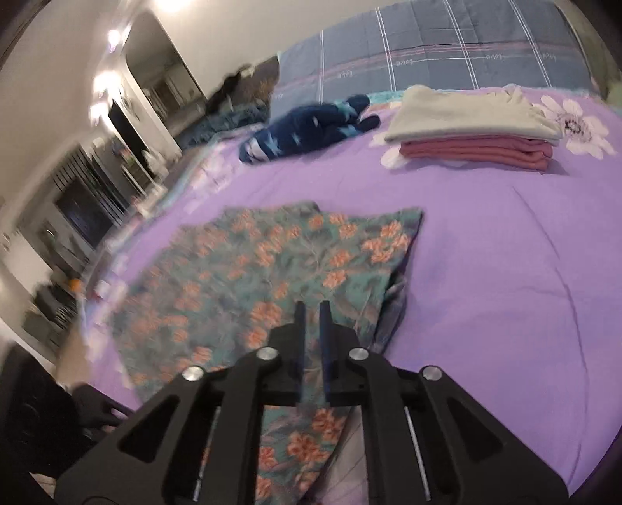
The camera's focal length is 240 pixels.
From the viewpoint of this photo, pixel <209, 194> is 57.6 cm away.
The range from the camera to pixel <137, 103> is 213.7 cm.
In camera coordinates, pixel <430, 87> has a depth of 62.1 cm.
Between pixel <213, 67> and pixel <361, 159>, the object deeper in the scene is pixel <213, 67>.
